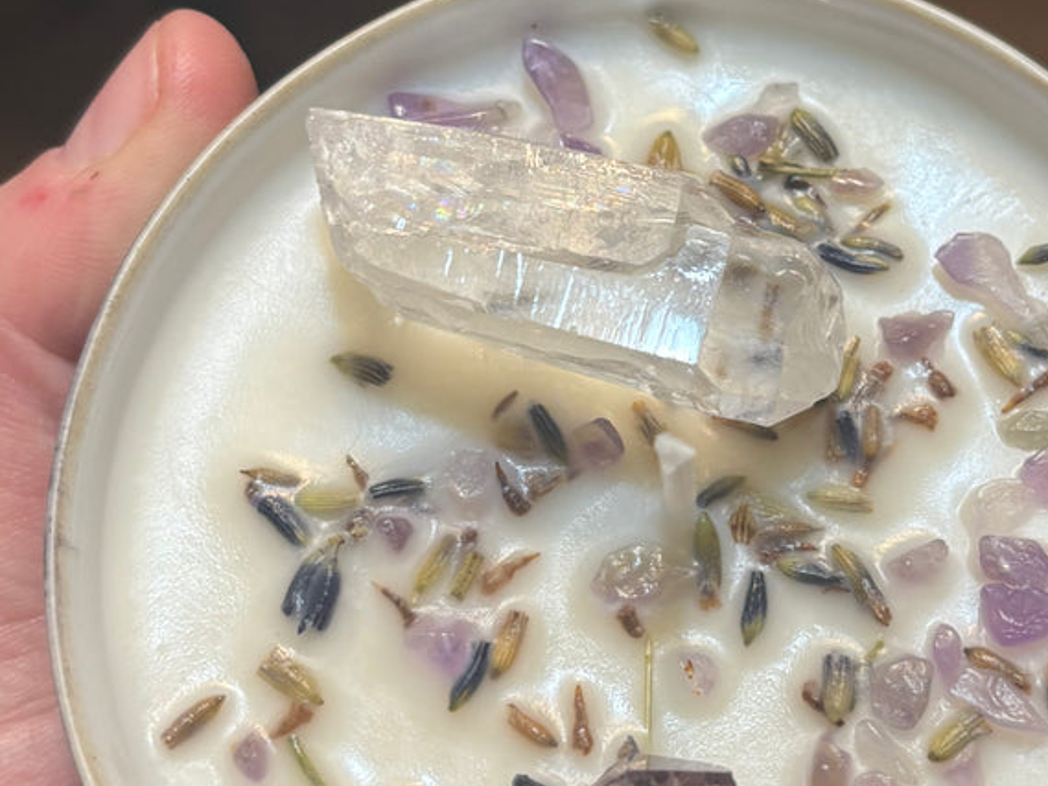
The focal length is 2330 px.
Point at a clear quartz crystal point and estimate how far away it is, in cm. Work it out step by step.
Pixel: (579, 264)
Edges: (314, 159), (838, 356)
Size in pixels = sqrt((838 - 314)^2 + (356 - 159)^2) = 560 px
True size ≈ 4.3 cm
Depth = focal length * true size / size in pixels = 2330 * 4.3 / 560 = 17.9 cm
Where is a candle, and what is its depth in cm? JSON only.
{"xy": [724, 635], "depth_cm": 18.1}
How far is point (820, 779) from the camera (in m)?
0.177
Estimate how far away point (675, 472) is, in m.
0.182
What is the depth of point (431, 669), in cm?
18.0
